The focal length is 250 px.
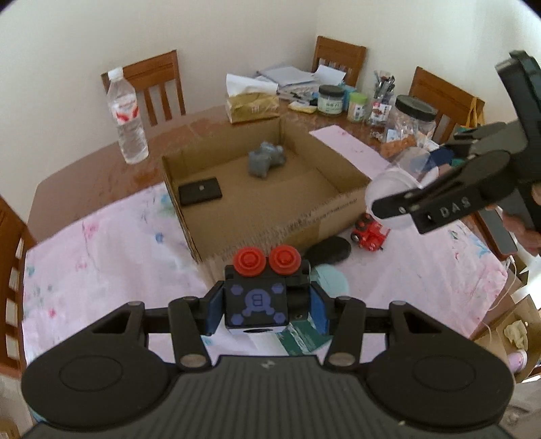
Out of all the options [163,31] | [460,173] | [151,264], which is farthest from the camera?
[163,31]

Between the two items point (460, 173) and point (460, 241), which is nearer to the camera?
point (460, 173)

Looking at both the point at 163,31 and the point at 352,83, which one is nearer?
the point at 163,31

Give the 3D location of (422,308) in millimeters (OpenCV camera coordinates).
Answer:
(204, 107, 274)

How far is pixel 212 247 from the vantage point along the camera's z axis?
0.331 m

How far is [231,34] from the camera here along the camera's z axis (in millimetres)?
1060

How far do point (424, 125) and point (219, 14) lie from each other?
1197 mm

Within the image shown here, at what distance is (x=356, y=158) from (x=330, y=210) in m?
0.254

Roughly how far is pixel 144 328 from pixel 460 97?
4.065ft

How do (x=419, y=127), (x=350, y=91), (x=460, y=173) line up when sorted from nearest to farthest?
(x=460, y=173) < (x=419, y=127) < (x=350, y=91)

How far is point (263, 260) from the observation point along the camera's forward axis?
14.2cm

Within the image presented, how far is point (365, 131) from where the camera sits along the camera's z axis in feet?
1.906

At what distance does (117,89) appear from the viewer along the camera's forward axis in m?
0.378

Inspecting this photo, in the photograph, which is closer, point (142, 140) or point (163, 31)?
point (142, 140)

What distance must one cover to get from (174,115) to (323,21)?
1097 mm

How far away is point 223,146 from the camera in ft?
1.442

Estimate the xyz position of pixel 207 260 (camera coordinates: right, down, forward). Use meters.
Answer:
(-0.059, 0.033, 0.241)

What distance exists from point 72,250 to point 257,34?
4.643 feet

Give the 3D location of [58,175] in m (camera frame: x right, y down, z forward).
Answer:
(-0.572, -0.143, 0.499)

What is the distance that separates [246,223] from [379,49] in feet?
4.217

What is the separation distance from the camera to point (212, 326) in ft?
0.351

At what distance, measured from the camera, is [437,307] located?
273mm

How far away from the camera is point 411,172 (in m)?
0.190
